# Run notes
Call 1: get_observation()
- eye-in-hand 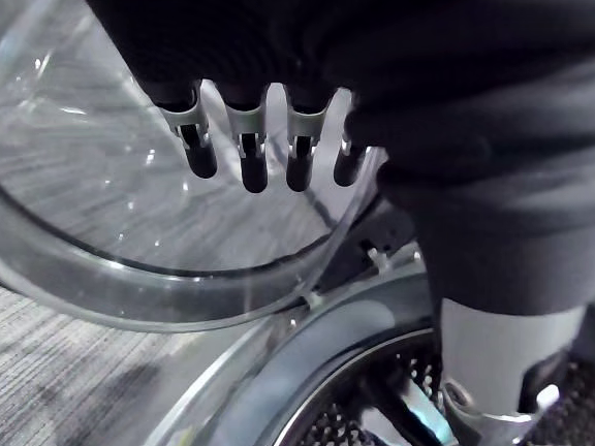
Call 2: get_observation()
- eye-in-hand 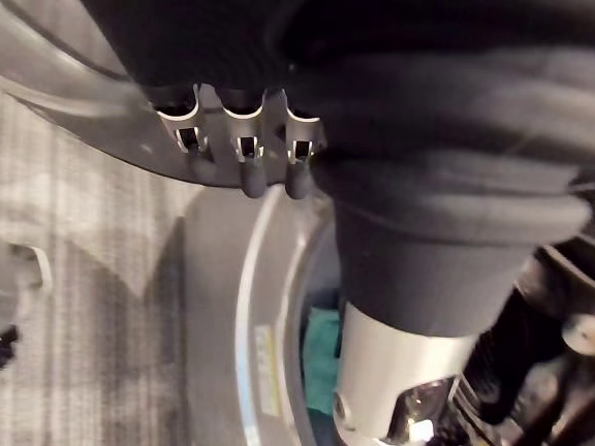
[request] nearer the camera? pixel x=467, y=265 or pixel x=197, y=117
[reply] pixel x=467, y=265
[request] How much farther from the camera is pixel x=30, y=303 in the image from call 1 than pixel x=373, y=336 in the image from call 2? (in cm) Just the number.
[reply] 34.3
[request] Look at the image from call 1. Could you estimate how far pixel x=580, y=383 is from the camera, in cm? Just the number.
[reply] 14.9
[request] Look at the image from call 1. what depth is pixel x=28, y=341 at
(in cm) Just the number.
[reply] 42.4
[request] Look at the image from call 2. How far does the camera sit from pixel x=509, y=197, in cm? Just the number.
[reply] 6.7
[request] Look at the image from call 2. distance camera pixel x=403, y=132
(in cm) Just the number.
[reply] 6.2
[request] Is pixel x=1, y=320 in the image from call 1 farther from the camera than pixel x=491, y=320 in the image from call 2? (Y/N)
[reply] Y
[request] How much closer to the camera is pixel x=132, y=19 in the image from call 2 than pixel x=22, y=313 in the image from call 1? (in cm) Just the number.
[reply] 37.4
